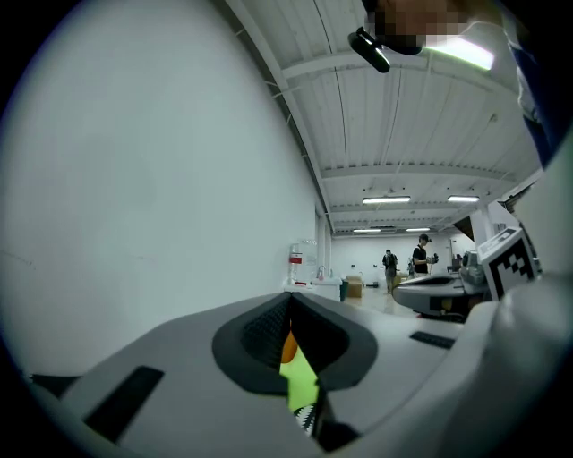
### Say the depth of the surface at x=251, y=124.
~0.80 m

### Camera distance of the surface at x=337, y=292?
~1.95 m

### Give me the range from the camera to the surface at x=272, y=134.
~1.10 m

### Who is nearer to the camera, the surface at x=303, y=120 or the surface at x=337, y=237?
the surface at x=303, y=120

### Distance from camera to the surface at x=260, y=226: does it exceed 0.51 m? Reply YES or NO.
YES

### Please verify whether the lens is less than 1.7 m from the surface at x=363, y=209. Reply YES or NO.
NO

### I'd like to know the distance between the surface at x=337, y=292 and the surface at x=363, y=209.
~2.75 m

